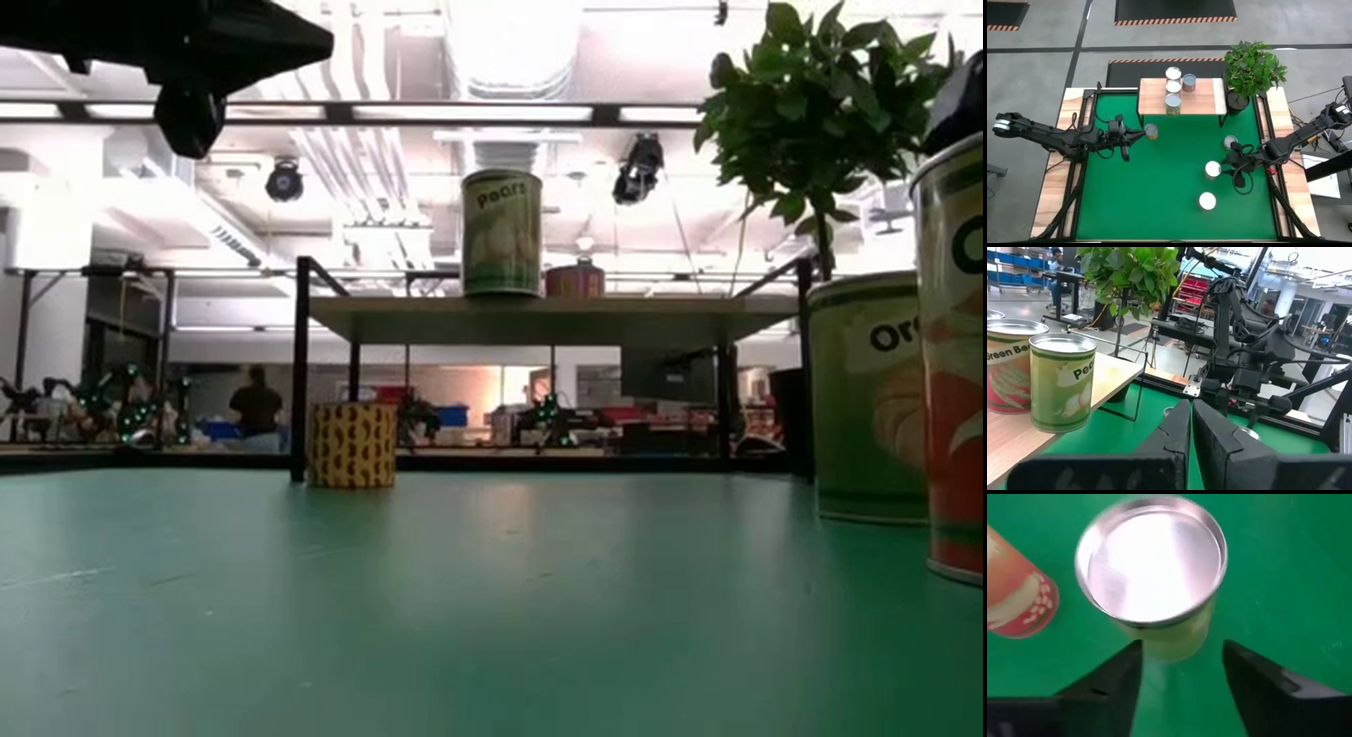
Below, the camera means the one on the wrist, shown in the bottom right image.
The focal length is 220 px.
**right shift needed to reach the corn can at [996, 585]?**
No.

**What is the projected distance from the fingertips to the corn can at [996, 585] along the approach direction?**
43 mm.

